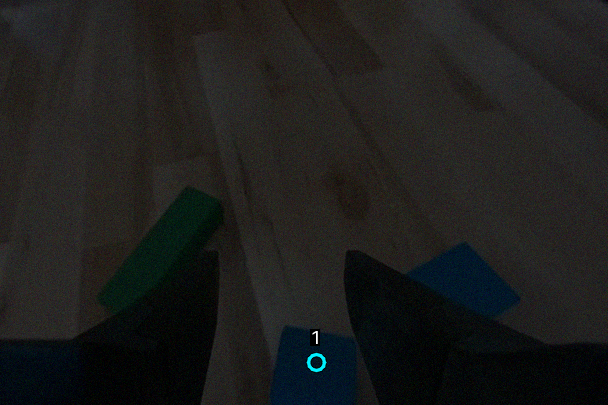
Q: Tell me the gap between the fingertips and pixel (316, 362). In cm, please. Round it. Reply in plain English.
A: Around 5 centimetres, I'd say.
